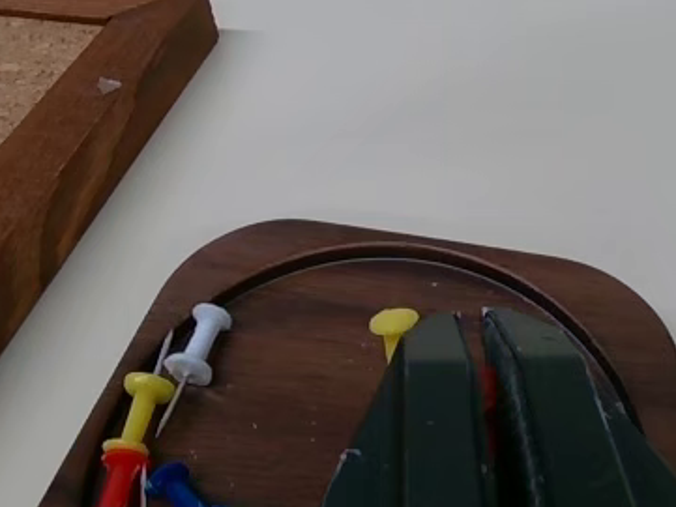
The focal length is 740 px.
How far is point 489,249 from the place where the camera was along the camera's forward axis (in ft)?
0.461

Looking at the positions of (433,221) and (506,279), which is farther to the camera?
(433,221)

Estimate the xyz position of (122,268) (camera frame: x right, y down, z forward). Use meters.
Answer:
(-0.047, 0.003, 0.164)

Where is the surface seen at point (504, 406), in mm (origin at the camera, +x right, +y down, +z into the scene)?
(17, 16, 75)

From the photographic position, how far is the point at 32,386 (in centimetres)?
14.6

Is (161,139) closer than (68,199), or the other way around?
(68,199)

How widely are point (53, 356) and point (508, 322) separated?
0.328ft

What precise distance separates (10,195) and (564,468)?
12.8 centimetres

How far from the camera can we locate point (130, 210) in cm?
17.6

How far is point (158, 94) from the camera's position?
18.6cm

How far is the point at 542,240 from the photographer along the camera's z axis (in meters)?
0.157

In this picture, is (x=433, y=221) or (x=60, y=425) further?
(x=433, y=221)

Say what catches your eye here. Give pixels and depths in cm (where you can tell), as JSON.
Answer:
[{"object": "yellow pushpin", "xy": [392, 322]}, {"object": "dark tray", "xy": [594, 290], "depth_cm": 13.2}]

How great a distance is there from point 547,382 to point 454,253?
0.226ft

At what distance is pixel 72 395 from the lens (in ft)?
0.474

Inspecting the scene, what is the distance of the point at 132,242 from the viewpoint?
16.9cm

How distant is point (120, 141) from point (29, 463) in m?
0.075

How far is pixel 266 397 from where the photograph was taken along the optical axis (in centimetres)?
12.9
